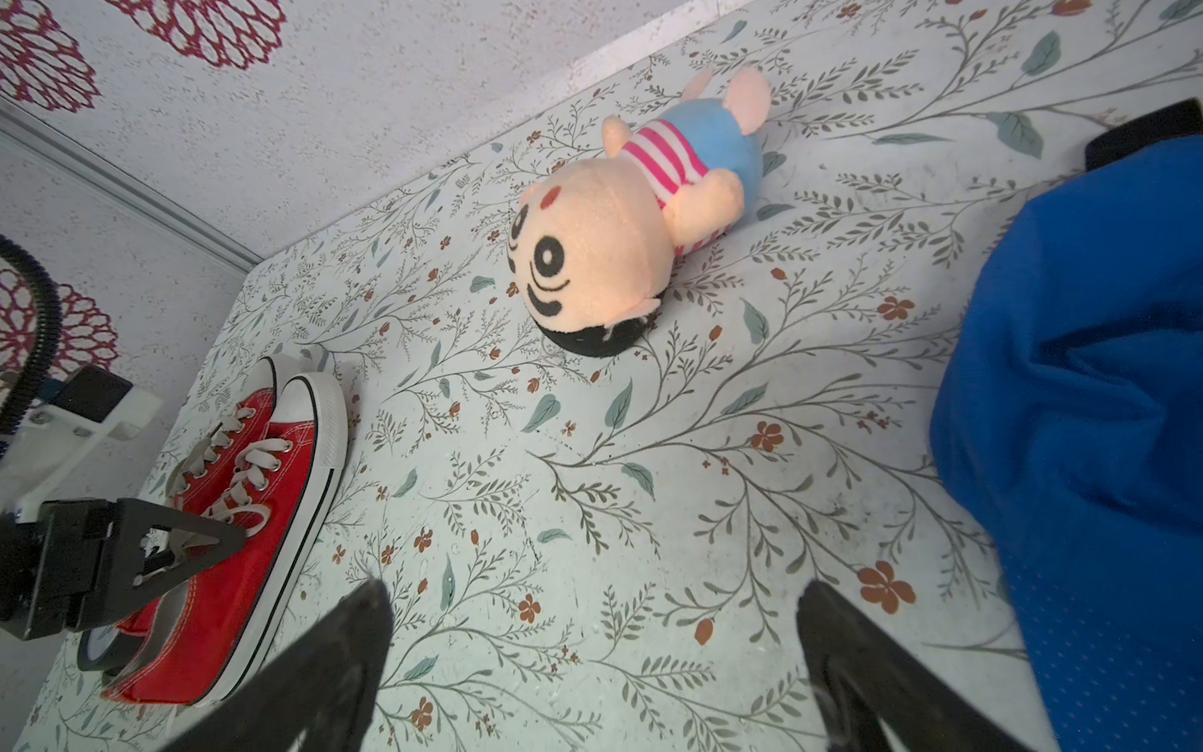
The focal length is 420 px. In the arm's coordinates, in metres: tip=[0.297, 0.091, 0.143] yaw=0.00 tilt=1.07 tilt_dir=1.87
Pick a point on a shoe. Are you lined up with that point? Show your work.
Shoe: at (210, 635)
Spot straight below the gripper: (736, 623)
Gap right in the image ≈ -0.364 m
Gap up in the image ≈ -0.007 m
Image right, in the arm's axes = (cos(yaw), sin(yaw)) = (cos(0.00), sin(0.00)) = (1.000, 0.000)
Image up, in the arm's axes = (-sin(yaw), cos(yaw)) = (0.000, 1.000)
Move = gap right · image right + gap up · image up = -0.364 · (1.000, 0.000) + (-0.007) · (0.000, 1.000) = (-0.364, -0.007) m
Goal = tip + move = (0.297, 0.091) + (-0.364, -0.007) = (-0.067, 0.084) m
Distance to move = √((-0.364)² + (-0.007)²) = 0.364 m
Lined up (within 0.02 m)? 0.364 ≥ 0.02, so no
